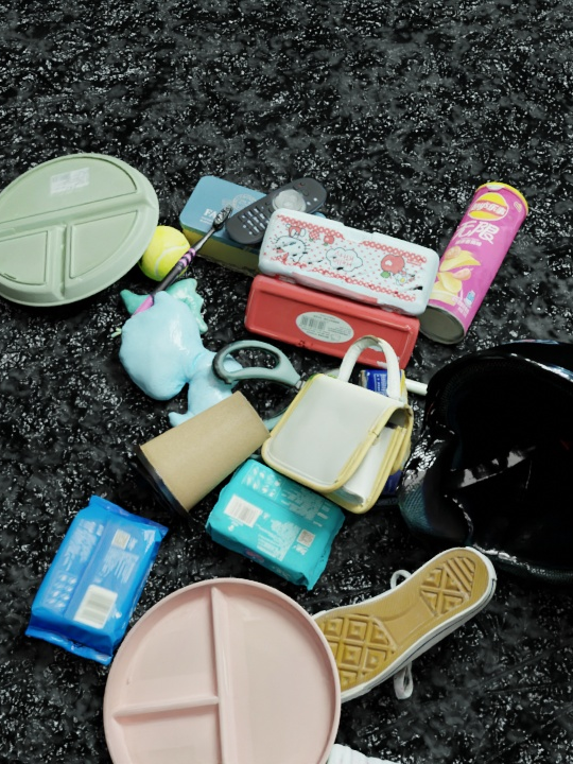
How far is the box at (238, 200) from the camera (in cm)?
119.4
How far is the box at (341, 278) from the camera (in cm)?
111.7
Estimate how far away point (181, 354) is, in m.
1.08
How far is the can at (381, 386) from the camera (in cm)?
107.1
